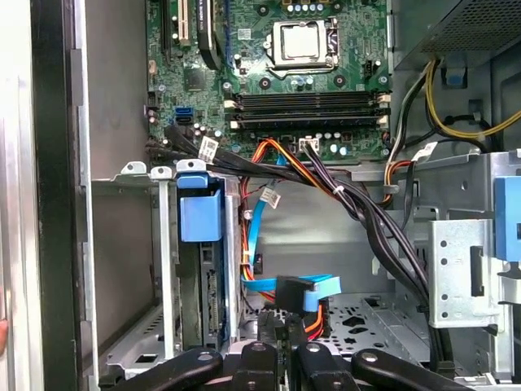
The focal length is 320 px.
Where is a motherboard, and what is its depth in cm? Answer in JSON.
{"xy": [245, 72], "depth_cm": 32.4}
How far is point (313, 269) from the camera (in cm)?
34.4
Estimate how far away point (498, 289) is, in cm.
17.9
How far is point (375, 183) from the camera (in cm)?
33.5
